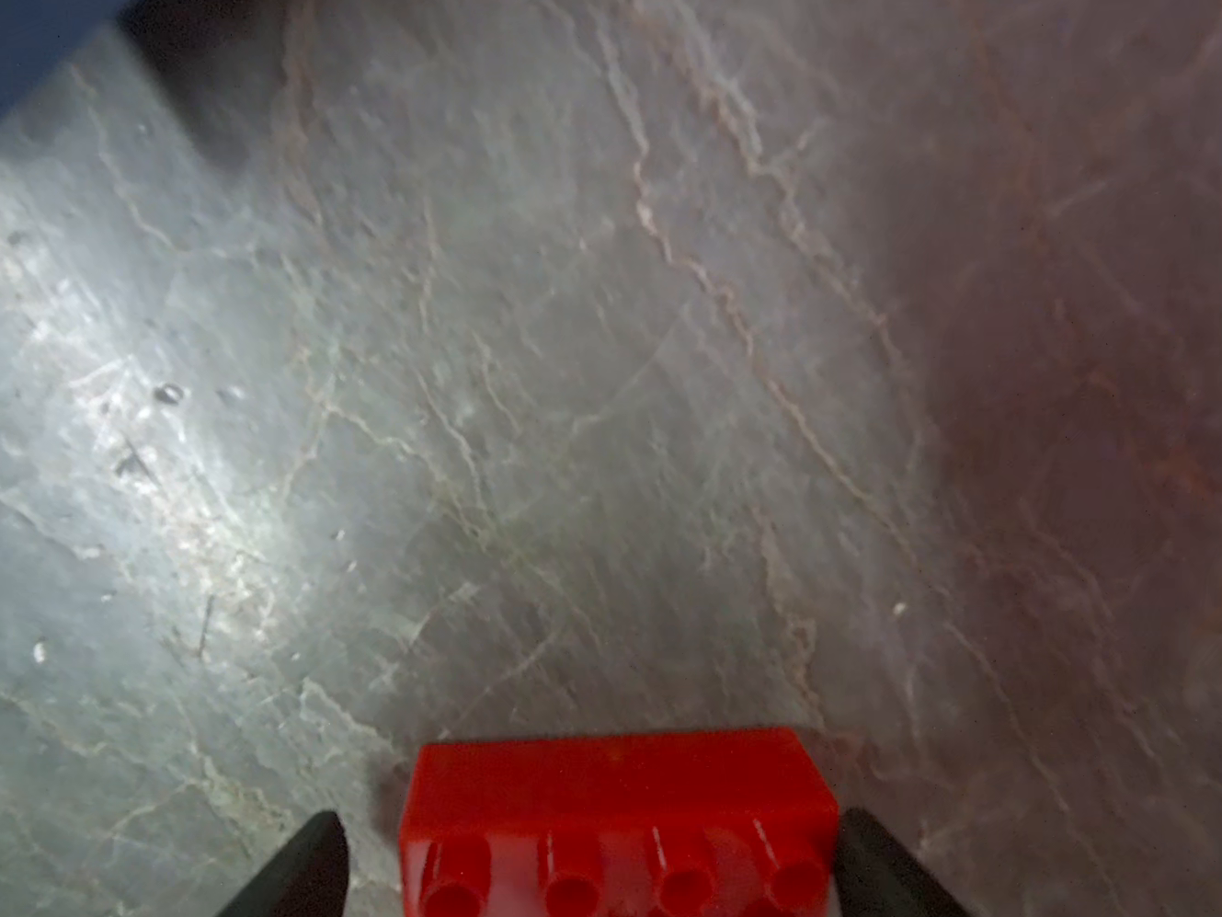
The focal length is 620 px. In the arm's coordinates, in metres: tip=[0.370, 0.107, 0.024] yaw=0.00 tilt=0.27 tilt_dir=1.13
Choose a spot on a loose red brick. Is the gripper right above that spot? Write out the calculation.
Loose red brick: pixel (617, 867)
Where the gripper would land: (594, 852)
Error right in the image ≈ 0.003 m
Error up in the image ≈ 0.003 m
Image right, in the arm's axes = (cos(yaw), sin(yaw)) = (cos(0.00), sin(0.00)) = (1.000, 0.000)
Image up, in the arm's axes = (-sin(yaw), cos(yaw)) = (0.000, 1.000)
Move = error right × image right + error up × image up = 0.003 × (1.000, 0.000) + 0.003 × (0.000, 1.000) = (0.003, 0.003) m
Target = tip + move = (0.370, 0.107) + (0.003, 0.003) = (0.373, 0.110) m
Distance to move = √(0.003² + 0.003²) = 0.004 m
Lined up (within 0.02 m)? 0.004 < 0.02, so yes
